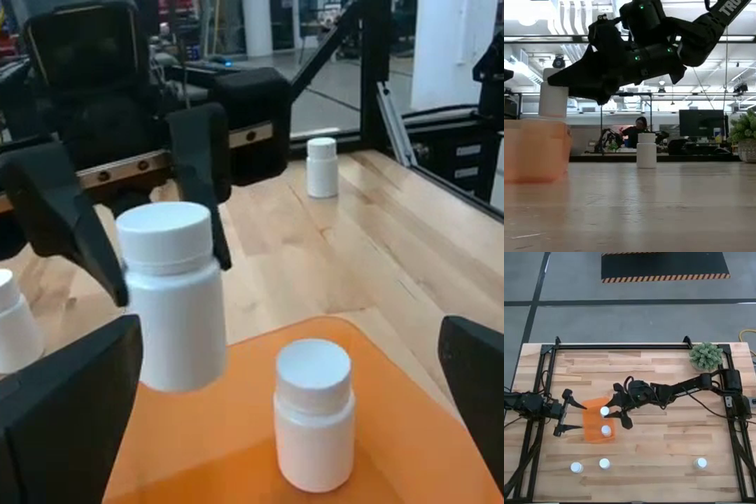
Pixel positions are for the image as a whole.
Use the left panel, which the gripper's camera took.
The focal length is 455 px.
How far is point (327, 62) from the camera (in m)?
0.718
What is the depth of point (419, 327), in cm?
35.1
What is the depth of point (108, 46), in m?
0.202
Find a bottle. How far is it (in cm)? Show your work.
Pixel: (172, 303)
Edges: (129, 304), (222, 289)
Apparent span = √((222 − 129)² + (304 − 289)²) = 94 px
Actual span ≈ 3.4 cm
Distance = focal length × actual span ÷ apparent span = 455 × 3.4 ÷ 94 = 16.5 cm
